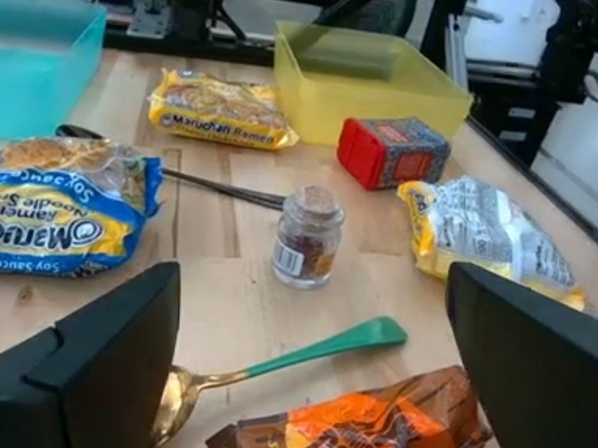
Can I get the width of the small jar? 3.9 cm
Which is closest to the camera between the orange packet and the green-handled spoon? the orange packet
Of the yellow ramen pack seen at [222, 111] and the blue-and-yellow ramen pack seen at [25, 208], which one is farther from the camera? the yellow ramen pack
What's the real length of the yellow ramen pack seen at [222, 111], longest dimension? 12.8 cm
